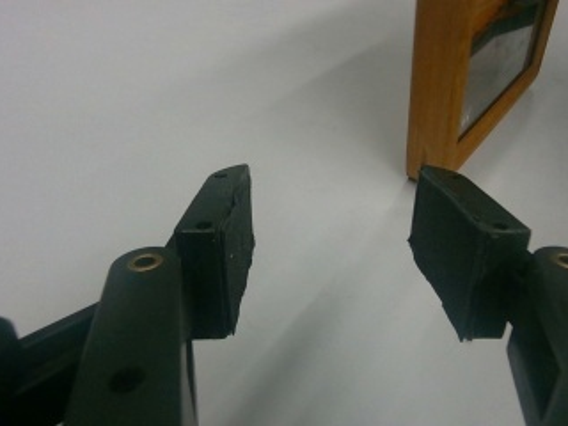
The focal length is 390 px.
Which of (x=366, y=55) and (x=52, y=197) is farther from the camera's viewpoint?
(x=366, y=55)

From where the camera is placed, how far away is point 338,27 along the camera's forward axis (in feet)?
0.978

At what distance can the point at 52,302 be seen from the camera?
0.438 feet

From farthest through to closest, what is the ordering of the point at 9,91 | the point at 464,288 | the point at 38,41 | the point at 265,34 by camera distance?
the point at 265,34 → the point at 38,41 → the point at 9,91 → the point at 464,288

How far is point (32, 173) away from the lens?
167mm

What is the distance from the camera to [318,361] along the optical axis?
0.437 feet

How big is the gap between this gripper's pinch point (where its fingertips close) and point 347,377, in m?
0.066

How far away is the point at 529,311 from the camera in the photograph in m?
0.069

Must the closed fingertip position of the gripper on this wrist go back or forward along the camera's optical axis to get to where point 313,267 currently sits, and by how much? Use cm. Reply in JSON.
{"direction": "forward", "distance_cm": 5.0}

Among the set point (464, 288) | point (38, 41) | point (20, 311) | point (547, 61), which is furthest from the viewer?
point (547, 61)

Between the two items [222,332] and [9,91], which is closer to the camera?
[222,332]

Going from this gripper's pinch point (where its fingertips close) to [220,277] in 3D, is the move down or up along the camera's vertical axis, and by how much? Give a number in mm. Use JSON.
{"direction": "down", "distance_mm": 18}

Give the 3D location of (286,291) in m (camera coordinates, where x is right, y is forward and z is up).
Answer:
(0.001, 0.148, -0.030)

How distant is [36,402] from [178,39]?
235 millimetres

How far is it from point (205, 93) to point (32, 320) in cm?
14.1

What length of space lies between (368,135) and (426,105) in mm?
49

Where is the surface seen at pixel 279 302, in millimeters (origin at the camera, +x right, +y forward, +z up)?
(-1, 145, -34)

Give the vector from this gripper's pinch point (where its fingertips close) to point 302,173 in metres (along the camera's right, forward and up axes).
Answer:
(-0.002, 0.083, 0.015)

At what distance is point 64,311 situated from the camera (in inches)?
5.19

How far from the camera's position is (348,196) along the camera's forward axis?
18.5 centimetres

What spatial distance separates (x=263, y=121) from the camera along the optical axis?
210 mm

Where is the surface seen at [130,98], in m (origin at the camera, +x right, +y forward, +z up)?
(-0.080, 0.206, 0.060)

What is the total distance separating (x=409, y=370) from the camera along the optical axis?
135 mm

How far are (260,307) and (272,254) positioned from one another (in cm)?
2.4

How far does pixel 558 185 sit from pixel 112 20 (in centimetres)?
29.4

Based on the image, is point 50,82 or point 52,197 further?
point 50,82
